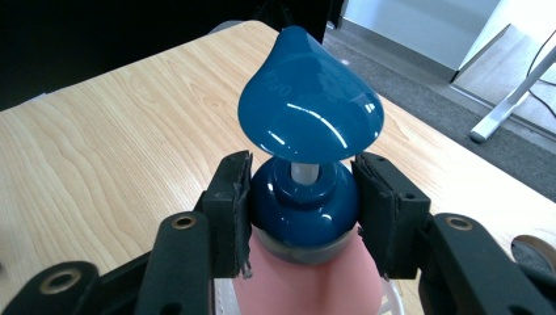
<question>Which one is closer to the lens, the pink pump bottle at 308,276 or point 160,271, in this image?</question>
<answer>Closer: point 160,271</answer>
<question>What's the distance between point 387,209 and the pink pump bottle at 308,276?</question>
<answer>About 31 millimetres, straight-line.</answer>
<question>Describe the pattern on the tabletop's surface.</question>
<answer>Light wood grain</answer>
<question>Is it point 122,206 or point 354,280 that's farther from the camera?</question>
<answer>It would be point 122,206.</answer>
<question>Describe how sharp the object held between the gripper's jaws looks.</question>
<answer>Fairly sharp and in focus</answer>
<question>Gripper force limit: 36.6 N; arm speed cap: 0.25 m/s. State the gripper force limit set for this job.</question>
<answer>36.6 N</answer>
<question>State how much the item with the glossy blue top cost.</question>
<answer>I can't tell its price from the photo.</answer>
